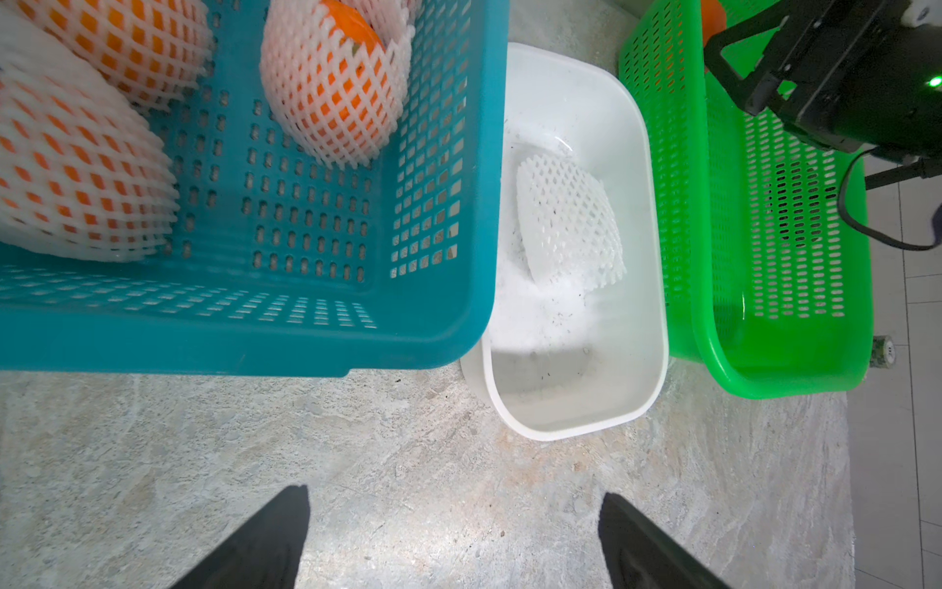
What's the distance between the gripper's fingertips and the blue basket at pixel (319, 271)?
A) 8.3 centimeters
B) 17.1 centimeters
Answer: B
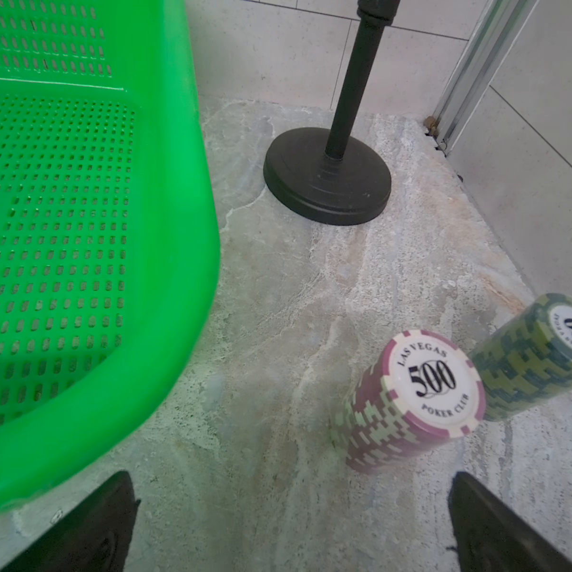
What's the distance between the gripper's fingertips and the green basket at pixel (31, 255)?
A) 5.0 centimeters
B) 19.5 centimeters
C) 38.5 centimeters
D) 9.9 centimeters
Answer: B
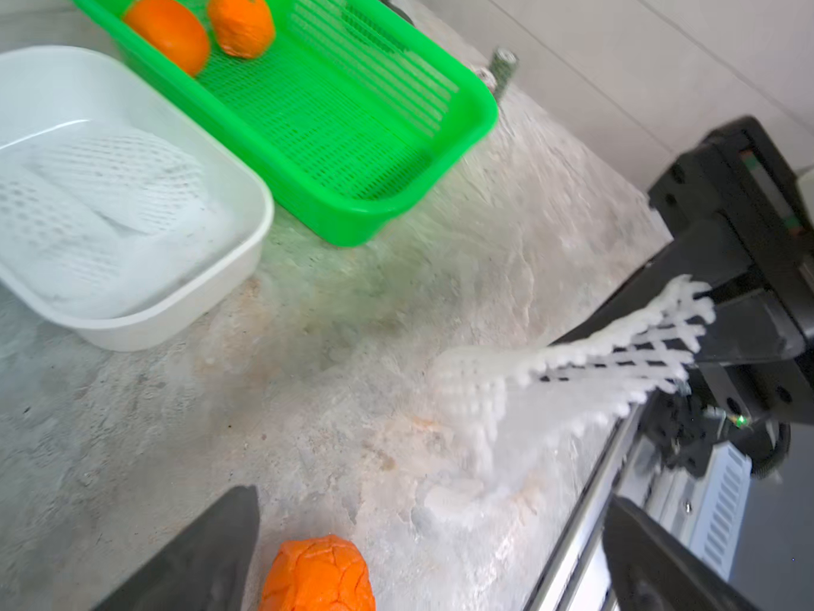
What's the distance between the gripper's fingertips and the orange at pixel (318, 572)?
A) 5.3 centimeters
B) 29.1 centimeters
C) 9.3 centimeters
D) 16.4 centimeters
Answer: D
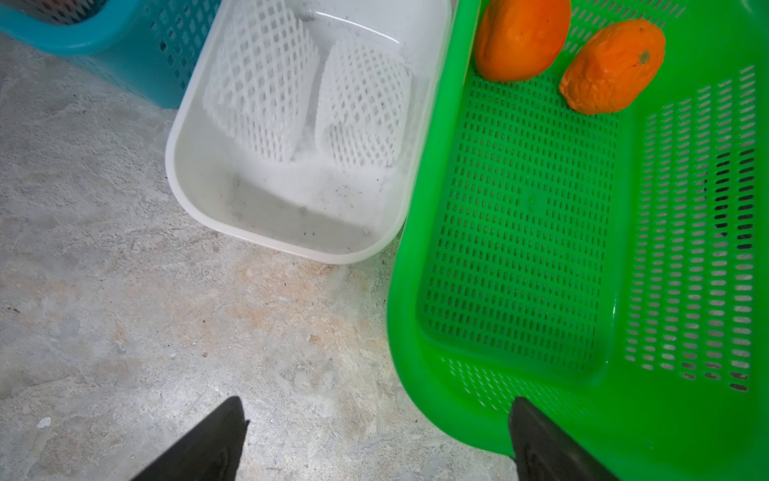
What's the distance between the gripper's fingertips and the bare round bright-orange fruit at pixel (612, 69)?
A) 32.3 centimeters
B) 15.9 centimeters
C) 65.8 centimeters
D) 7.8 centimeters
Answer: A
